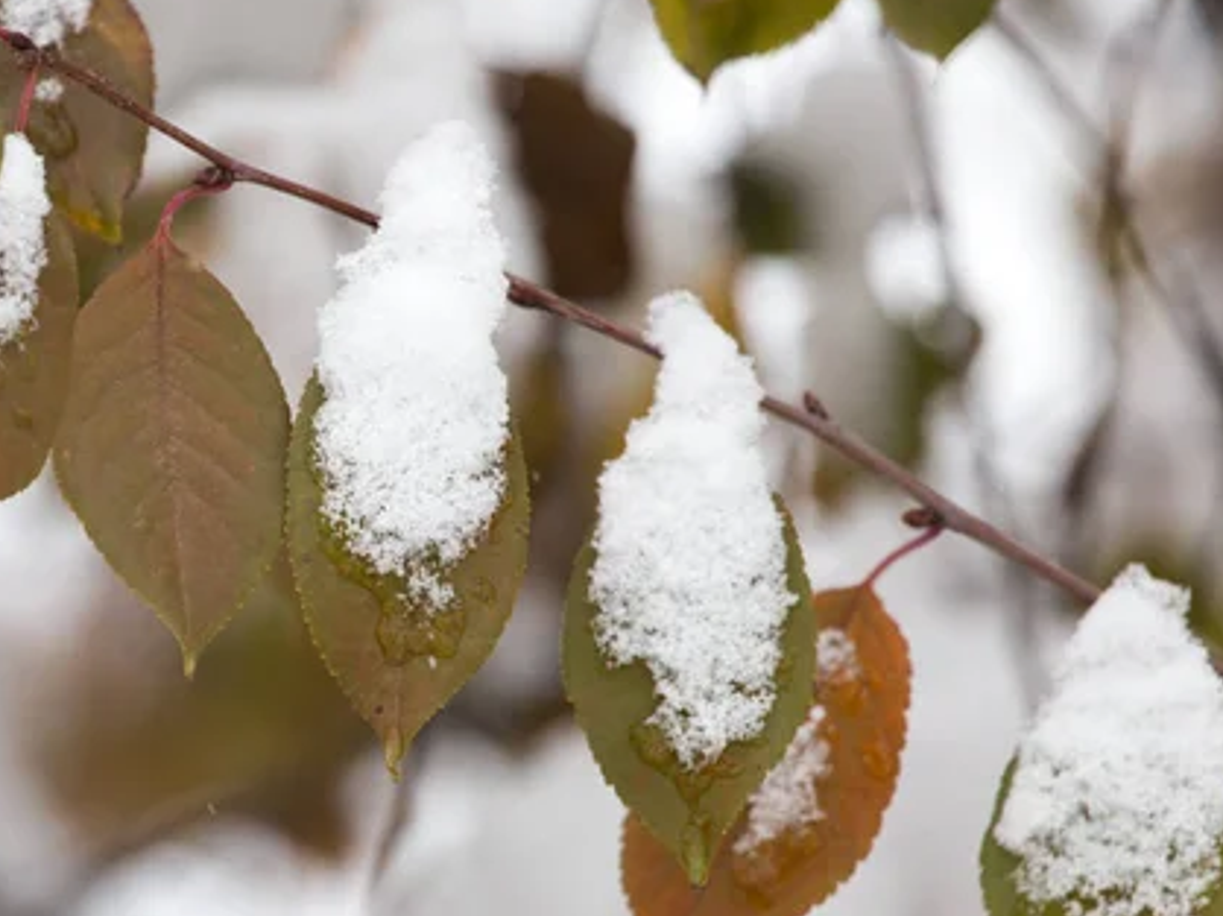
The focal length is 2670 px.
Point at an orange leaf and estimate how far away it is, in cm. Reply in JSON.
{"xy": [788, 806], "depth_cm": 32.6}
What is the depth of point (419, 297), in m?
0.30
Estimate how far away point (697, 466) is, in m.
0.31
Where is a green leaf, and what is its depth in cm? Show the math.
Pixel: (174, 443)
Edge pixels: (150, 244), (191, 665)
Size in pixels = sqrt((191 - 150)^2 + (665 - 244)^2) = 423 px
Real size ≈ 4.8 cm
Distance = focal length * real size / size in pixels = 2670 * 4.8 / 423 = 30.3 cm
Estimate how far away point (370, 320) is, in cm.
29.9
